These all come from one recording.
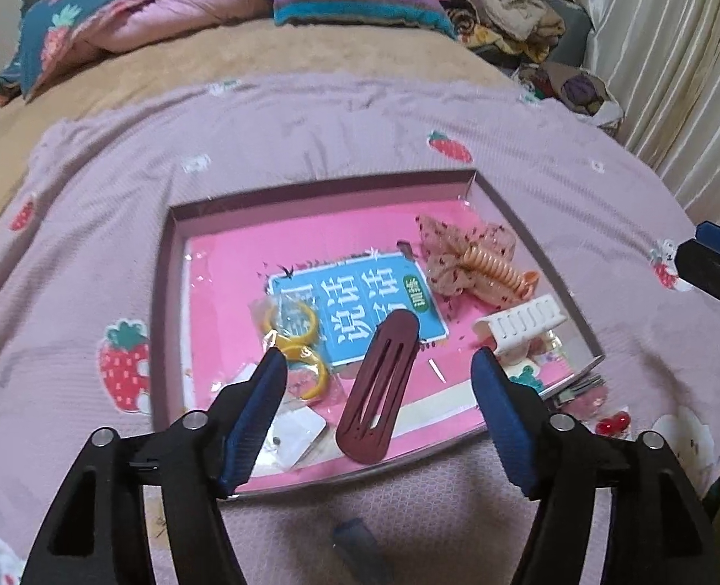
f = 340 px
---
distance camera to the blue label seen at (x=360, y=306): 0.252 meters.
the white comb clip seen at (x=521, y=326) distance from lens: 0.214 meters.
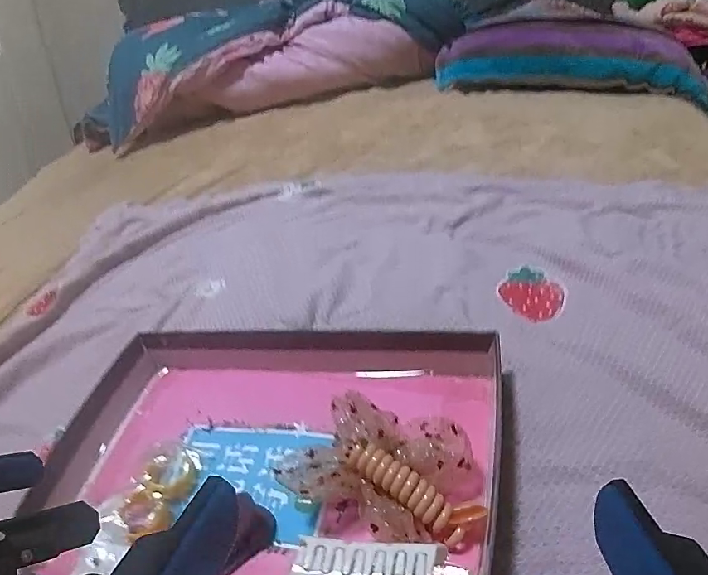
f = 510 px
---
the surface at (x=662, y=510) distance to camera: 0.219 meters.
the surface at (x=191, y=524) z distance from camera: 0.095 meters.
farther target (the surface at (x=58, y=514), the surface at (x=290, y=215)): The surface at (x=290, y=215).
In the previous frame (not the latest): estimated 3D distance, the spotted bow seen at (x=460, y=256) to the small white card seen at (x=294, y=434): 0.174 meters.
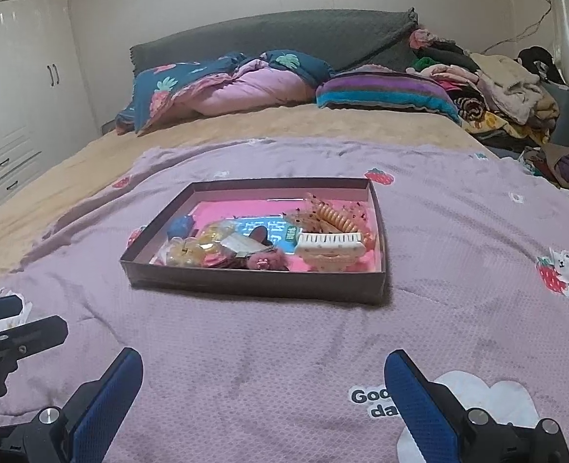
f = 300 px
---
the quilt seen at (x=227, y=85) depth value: 1.294 meters.
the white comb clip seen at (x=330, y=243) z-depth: 0.311 meters.
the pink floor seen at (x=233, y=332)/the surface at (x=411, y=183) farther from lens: The surface at (x=411, y=183).
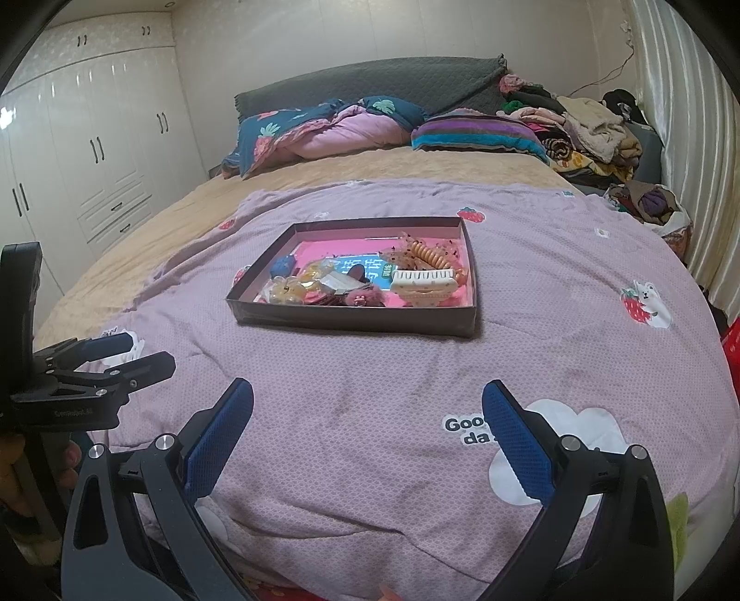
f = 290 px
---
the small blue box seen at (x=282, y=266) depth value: 0.399 meters.
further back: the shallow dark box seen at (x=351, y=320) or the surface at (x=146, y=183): The surface at (x=146, y=183).
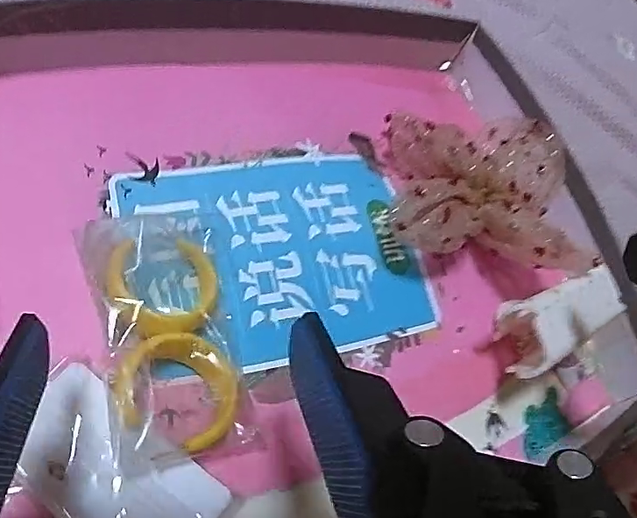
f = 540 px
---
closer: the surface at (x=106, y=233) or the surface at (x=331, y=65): The surface at (x=106, y=233).
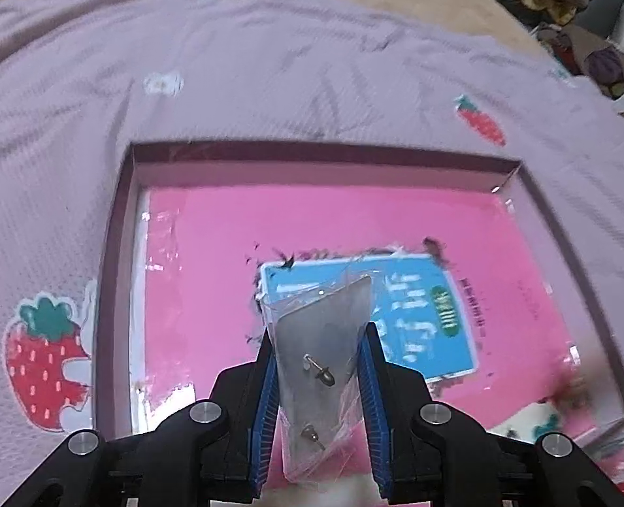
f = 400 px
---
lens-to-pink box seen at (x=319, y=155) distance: 0.259 meters.
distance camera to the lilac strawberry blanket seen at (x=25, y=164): 0.220 meters.
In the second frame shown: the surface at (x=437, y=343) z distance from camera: 0.343 meters.
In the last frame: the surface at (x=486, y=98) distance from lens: 0.407 meters.
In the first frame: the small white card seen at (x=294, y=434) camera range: 0.189 meters.
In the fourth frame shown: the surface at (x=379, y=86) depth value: 1.616 meters.
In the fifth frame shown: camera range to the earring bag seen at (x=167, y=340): 0.159 meters.
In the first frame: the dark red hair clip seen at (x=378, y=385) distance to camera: 0.212 meters.
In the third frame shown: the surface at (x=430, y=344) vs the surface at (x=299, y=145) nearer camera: The surface at (x=430, y=344).
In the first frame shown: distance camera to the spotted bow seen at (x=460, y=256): 0.251 meters.
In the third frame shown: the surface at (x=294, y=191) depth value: 0.480 meters.
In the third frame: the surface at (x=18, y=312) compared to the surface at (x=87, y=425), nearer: The surface at (x=87, y=425).
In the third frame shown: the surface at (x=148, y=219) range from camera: 0.474 meters.
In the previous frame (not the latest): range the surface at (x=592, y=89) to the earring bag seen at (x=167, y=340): 0.379 meters.
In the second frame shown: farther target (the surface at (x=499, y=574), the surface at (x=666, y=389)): The surface at (x=666, y=389).
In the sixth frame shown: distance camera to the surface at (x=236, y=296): 0.219 meters.
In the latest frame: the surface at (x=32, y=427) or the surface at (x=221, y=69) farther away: The surface at (x=221, y=69).
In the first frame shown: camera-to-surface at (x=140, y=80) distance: 0.520 meters.
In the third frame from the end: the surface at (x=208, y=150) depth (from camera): 2.251 meters.
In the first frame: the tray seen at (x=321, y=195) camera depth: 0.294 meters.
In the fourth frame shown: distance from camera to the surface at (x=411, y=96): 1.609 meters.
